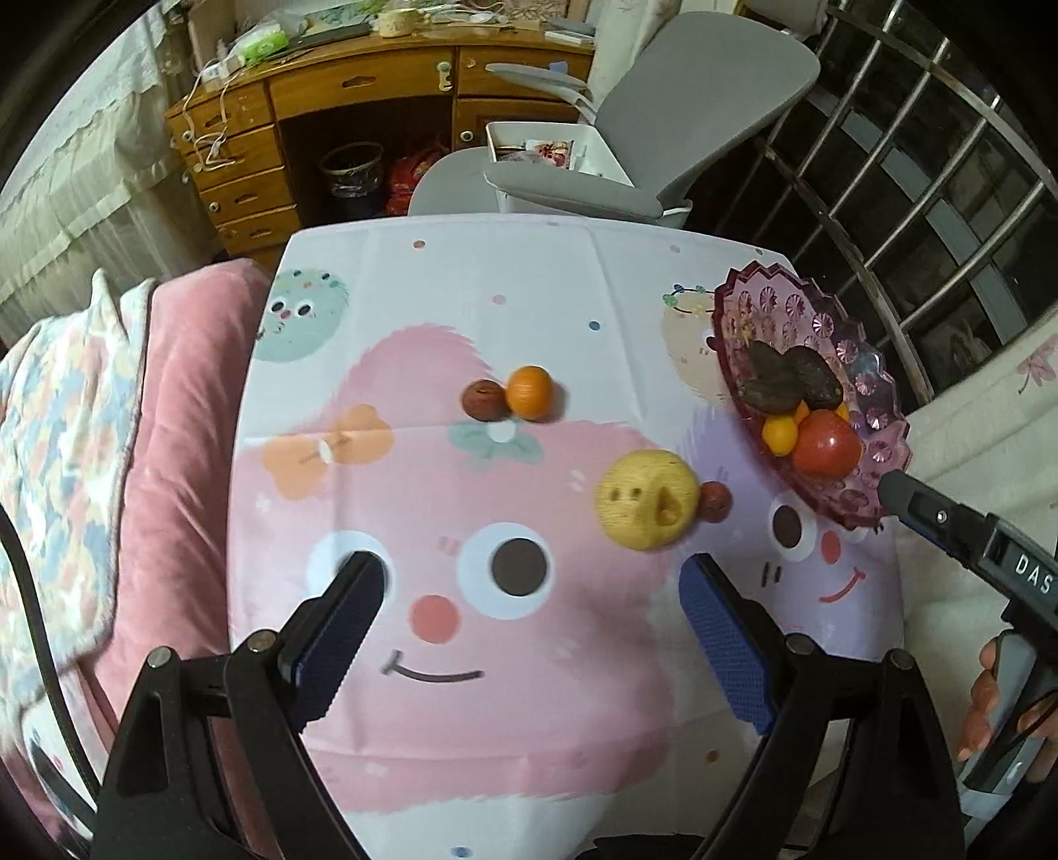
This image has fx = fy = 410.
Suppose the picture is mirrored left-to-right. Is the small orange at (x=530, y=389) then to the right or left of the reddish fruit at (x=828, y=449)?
right

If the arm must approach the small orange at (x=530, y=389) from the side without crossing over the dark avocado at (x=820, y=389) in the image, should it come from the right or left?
left

